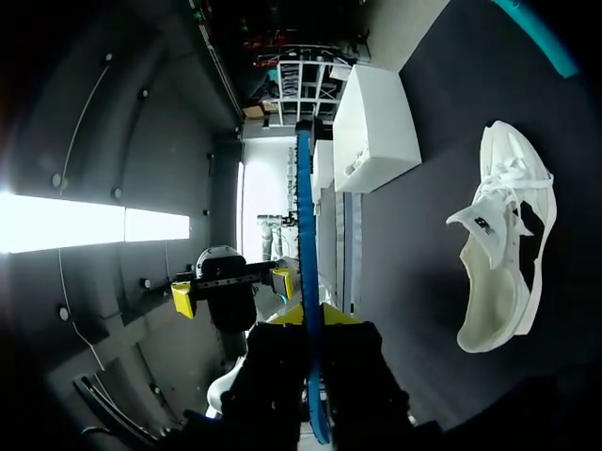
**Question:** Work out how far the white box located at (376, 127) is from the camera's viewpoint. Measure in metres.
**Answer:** 0.382 m

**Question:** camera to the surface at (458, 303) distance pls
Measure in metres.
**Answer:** 0.281 m

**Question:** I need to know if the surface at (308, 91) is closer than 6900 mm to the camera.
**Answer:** Yes

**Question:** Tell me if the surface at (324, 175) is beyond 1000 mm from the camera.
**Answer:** Yes

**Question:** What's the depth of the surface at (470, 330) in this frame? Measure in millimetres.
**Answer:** 155 mm

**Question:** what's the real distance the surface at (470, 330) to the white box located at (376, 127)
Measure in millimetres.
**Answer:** 418 mm

